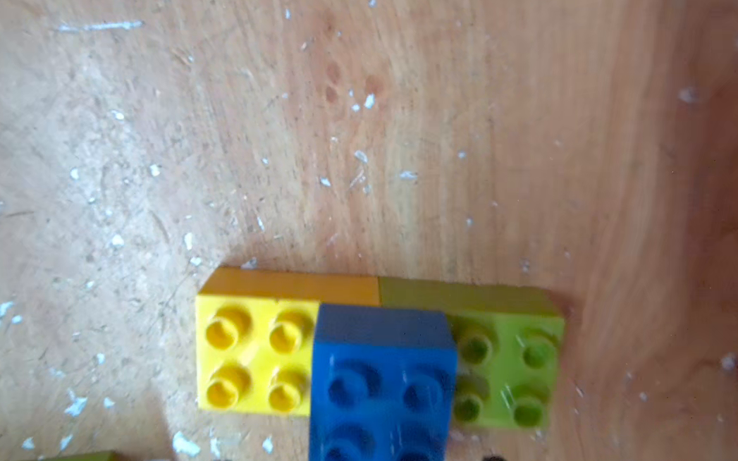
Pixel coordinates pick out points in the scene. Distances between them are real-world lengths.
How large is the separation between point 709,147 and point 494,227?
6.2cm

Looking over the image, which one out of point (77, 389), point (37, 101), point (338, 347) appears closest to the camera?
point (338, 347)

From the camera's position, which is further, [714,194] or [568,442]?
[568,442]

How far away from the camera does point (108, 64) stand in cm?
12.5

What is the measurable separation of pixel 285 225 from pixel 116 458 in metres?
0.095

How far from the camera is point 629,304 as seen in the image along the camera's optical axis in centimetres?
14.5

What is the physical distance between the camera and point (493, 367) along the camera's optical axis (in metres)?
0.128

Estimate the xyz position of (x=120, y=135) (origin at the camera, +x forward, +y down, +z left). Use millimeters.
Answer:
(130, -25, 69)

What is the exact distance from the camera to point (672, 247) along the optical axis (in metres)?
0.141

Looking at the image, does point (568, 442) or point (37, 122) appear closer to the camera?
point (37, 122)

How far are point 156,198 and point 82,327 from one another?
46 mm

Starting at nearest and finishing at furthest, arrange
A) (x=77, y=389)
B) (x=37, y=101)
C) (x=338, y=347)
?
(x=338, y=347) → (x=37, y=101) → (x=77, y=389)

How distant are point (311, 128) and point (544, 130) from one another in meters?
0.064

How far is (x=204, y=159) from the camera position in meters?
0.132

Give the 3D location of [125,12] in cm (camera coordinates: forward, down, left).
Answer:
(12.2, -5.3, 6.4)

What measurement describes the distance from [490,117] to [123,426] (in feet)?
0.476

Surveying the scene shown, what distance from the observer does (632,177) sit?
0.444ft

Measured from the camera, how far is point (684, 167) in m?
0.135

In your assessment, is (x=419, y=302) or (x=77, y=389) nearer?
(x=419, y=302)

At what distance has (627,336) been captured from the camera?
14.8 centimetres

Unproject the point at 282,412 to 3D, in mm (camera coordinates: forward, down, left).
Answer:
(126, 44, 23)

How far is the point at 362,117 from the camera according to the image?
130 millimetres

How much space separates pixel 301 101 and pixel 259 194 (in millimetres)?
27
